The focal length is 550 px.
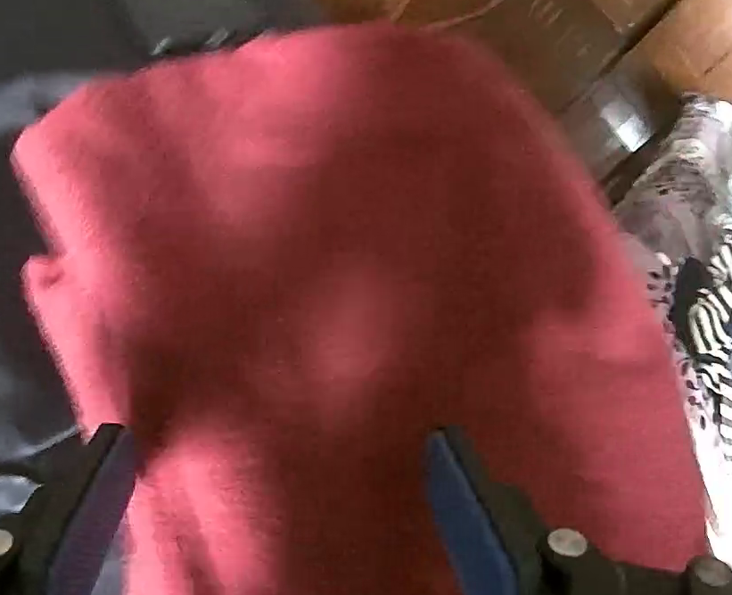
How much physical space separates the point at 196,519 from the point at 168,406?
1.08 inches

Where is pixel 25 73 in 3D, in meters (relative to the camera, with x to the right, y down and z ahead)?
(-0.184, -0.126, 0.243)

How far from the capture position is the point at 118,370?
121 mm

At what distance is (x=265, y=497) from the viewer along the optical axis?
4.54 inches

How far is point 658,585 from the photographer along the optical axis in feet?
0.233

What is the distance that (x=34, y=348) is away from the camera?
0.641 feet

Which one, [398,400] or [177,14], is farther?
[177,14]

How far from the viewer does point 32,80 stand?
243 mm

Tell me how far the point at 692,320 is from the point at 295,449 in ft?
2.523

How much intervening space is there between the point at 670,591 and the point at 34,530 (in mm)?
100

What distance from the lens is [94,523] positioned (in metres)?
0.080

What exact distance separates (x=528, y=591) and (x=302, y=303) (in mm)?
92

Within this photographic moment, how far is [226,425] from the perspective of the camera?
0.396 feet

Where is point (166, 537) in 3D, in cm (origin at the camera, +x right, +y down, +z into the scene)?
(-4.4, 5.5, 11.0)

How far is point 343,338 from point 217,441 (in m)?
0.041

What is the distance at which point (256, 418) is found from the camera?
0.406 ft

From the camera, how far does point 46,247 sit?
0.214 m

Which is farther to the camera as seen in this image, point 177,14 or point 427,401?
point 177,14

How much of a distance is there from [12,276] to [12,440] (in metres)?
0.072

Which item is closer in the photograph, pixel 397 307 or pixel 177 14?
pixel 397 307

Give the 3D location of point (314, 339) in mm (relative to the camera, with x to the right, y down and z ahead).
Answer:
(-13, 11, 138)
